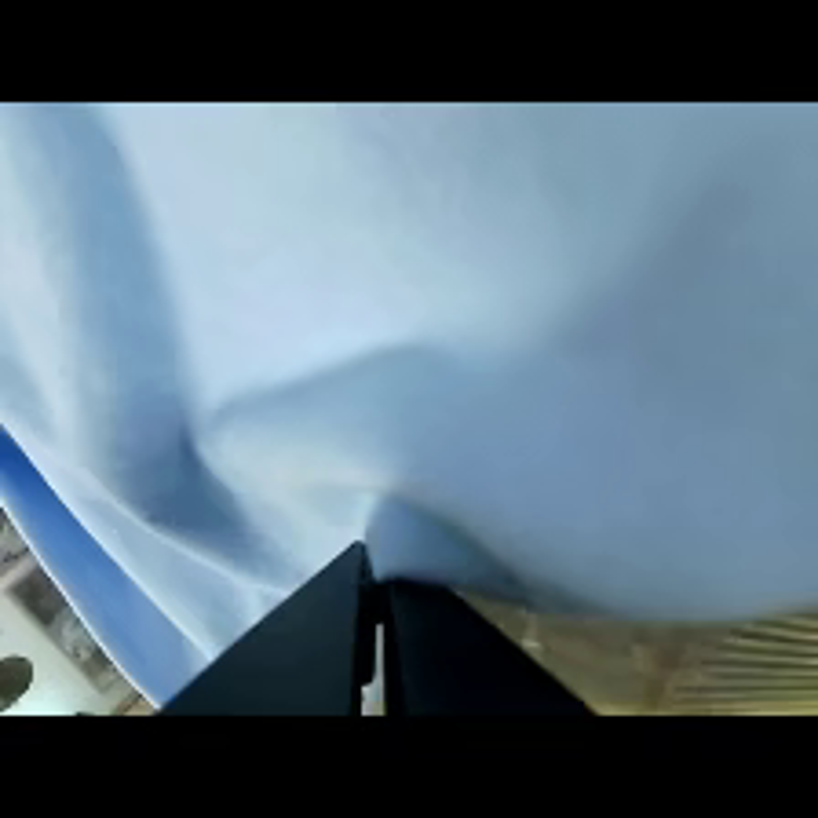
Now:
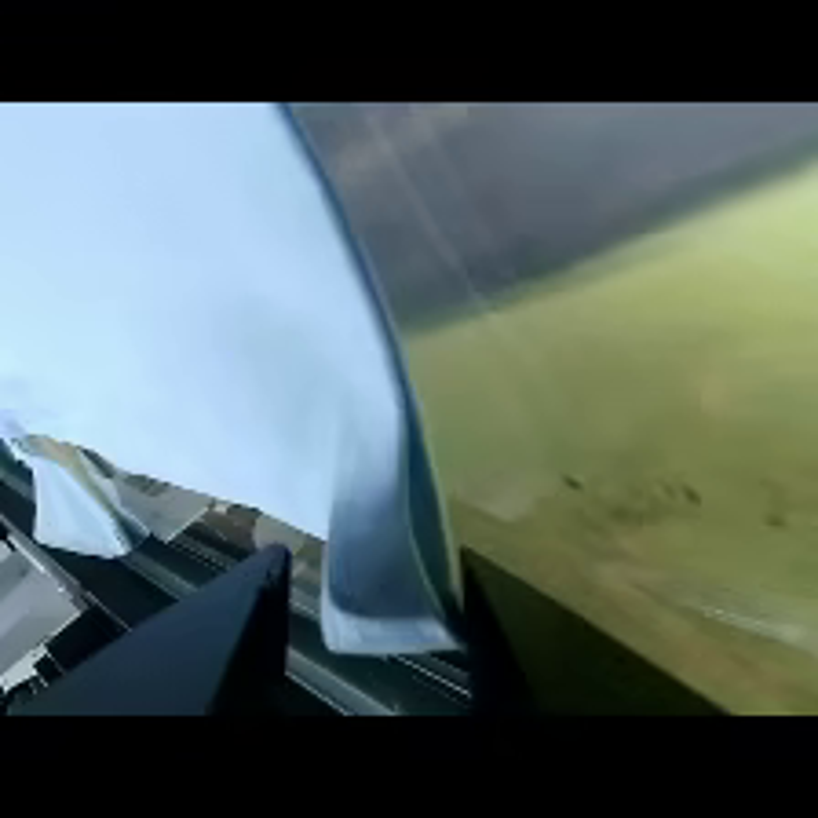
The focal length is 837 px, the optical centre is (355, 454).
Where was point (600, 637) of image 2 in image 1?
on the gripper
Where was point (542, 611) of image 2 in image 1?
on the gripper
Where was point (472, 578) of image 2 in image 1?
on the gripper
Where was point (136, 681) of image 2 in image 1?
on the gripper
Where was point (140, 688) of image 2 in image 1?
on the gripper
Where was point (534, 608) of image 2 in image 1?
on the gripper
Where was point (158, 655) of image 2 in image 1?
on the gripper
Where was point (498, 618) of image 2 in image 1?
on the gripper
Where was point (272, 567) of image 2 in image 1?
on the gripper
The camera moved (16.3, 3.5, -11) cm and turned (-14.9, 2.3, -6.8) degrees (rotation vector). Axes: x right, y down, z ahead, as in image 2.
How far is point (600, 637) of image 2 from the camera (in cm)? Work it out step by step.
Match in image 1: it moves with the camera, so can't triangulate
Depth by eye ≈ 12.2 cm
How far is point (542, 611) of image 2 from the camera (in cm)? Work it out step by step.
Match in image 1: it moves with the camera, so can't triangulate
Depth by eye ≈ 13.1 cm
